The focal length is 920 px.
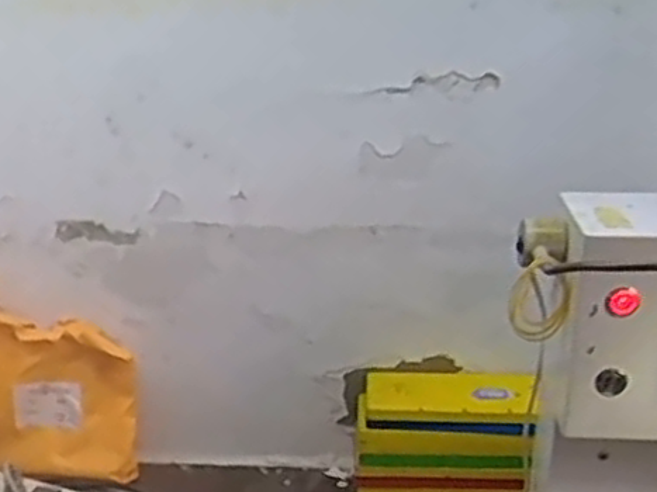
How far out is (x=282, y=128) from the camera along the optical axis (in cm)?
85.8

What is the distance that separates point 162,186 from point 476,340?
1.117ft

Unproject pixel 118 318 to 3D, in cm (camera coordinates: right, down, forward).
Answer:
(-21.4, 7.4, 92.5)

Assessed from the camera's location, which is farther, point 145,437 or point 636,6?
point 145,437

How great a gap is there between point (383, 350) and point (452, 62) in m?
0.287

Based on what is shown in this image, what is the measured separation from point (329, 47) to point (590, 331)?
0.361 metres

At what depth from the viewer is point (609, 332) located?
2.047 feet

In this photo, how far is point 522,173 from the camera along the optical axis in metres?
0.865

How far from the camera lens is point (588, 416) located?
25.56 inches

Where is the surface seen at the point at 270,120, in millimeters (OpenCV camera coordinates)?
(-54, -115, 857)

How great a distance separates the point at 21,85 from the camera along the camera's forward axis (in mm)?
853

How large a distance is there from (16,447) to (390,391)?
1.279 ft

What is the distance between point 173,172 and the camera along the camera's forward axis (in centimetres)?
87.5

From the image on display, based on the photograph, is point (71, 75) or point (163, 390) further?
point (163, 390)

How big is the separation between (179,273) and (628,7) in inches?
18.40

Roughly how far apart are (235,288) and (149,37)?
9.84 inches

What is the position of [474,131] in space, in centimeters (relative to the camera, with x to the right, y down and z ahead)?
(13.1, -10.2, 85.0)

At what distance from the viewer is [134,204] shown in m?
0.887

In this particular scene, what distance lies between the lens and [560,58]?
2.693ft

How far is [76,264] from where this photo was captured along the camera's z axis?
0.905 metres
